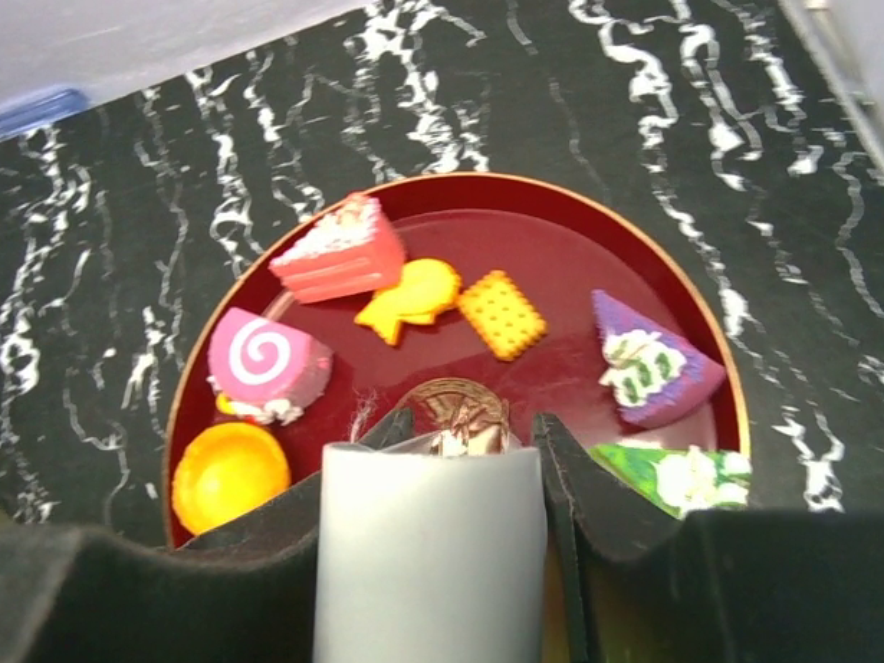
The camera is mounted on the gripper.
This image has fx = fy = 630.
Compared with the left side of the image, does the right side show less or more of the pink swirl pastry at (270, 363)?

less

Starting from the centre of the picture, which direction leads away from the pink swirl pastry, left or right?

right

